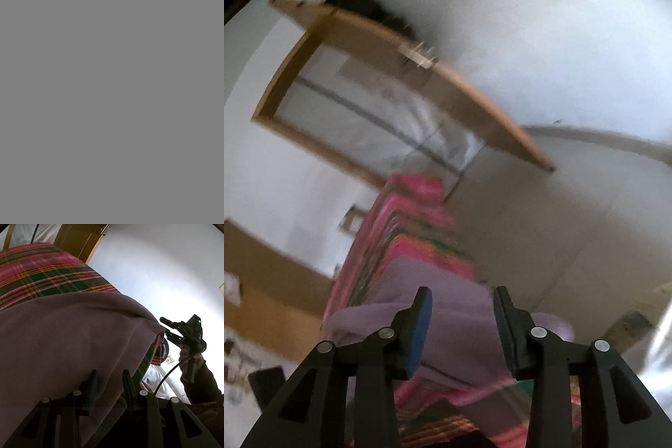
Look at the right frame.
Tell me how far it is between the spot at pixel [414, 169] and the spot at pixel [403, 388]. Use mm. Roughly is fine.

1960mm

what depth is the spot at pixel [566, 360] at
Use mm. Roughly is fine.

54mm

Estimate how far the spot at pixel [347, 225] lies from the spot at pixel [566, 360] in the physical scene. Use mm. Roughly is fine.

1746mm

